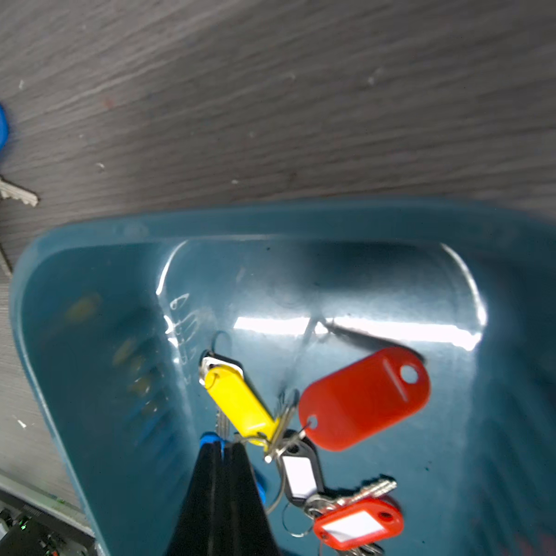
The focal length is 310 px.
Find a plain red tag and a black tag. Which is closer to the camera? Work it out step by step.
Plain red tag: at (363, 400), depth: about 12.3 cm
Black tag: at (301, 475), depth: about 16.8 cm
Depths: 12.3 < 16.8
Closer to the camera: plain red tag
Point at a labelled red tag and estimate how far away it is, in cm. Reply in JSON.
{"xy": [358, 525], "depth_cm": 16.2}
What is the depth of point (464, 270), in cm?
9.9
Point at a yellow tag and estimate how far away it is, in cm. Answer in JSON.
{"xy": [241, 402], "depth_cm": 16.1}
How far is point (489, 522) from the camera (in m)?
0.124
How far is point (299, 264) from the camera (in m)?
0.123
